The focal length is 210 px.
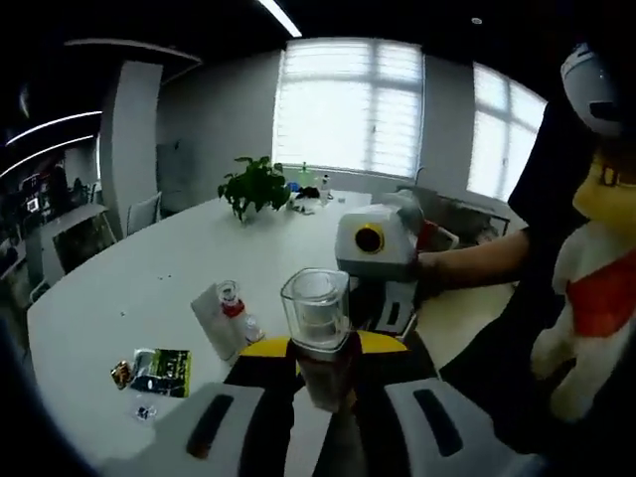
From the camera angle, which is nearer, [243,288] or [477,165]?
[243,288]

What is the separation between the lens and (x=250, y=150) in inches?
96.93

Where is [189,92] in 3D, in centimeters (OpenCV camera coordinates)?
(-212.1, -230.4, 222.4)

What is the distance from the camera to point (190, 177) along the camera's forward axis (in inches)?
107.96

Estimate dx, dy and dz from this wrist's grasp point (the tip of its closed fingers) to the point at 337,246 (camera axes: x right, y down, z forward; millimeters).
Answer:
(17, -42, 79)

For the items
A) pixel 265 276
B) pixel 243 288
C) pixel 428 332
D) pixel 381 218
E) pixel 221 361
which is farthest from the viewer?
pixel 428 332

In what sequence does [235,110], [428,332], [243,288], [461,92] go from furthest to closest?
[235,110] > [461,92] > [428,332] > [243,288]

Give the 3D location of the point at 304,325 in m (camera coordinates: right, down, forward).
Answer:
(-0.008, 0.041, 0.092)

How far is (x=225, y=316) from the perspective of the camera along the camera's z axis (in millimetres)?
317

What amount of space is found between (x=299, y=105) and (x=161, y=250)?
2.270 meters

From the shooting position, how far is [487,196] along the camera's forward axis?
6.678 ft

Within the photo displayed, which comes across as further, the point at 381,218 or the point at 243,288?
the point at 243,288

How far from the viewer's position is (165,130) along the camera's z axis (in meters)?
2.497

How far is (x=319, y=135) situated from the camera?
90.58 inches

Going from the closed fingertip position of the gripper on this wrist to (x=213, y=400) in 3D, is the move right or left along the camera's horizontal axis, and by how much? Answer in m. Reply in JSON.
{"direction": "left", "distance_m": 0.036}

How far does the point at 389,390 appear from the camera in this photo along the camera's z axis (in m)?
0.053

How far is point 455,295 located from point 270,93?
3139 mm

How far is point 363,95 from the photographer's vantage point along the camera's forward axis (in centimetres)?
200.1

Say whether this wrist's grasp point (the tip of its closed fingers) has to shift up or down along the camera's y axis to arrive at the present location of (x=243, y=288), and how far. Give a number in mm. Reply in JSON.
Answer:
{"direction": "down", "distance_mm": 98}

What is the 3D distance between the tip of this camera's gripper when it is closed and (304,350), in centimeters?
2.7

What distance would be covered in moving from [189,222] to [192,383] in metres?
0.971

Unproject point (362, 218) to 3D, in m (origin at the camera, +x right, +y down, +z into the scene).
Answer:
(0.034, -0.017, 0.181)

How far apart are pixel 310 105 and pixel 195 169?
1955 millimetres

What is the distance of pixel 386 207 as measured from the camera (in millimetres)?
193

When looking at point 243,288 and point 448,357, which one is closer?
point 243,288

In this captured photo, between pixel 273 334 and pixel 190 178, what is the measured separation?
3.253 metres

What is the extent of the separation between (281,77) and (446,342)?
10.789 ft
